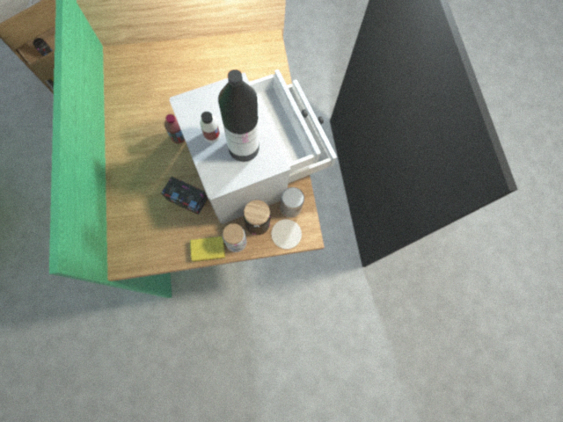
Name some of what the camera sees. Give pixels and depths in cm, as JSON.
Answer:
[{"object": "can", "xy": [291, 202], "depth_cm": 111.4}, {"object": "coaster", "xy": [286, 234], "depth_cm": 119.2}, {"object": "sponge", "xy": [207, 249], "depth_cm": 113.8}, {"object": "bottle", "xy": [209, 127], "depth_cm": 92.6}]

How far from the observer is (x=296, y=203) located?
1114 mm

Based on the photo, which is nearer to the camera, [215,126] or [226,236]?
[215,126]

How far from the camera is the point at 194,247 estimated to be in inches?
44.81

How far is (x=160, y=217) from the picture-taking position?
119.4cm

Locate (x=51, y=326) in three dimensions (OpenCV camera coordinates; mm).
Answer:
(-1193, 600, 1833)

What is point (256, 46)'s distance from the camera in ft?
4.643

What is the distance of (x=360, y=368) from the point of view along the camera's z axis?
183.9 centimetres

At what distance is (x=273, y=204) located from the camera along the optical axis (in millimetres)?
1225

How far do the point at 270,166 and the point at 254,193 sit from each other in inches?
4.34

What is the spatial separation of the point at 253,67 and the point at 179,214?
64.8 centimetres

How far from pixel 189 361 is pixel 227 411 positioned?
1.000 feet

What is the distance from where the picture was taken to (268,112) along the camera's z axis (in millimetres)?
1125

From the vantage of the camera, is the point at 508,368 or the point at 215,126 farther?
the point at 508,368

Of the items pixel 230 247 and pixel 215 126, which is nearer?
pixel 215 126

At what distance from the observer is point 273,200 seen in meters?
1.194

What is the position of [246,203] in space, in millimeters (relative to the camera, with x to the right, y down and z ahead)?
(-109, -23, 1104)

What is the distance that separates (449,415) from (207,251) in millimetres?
1563
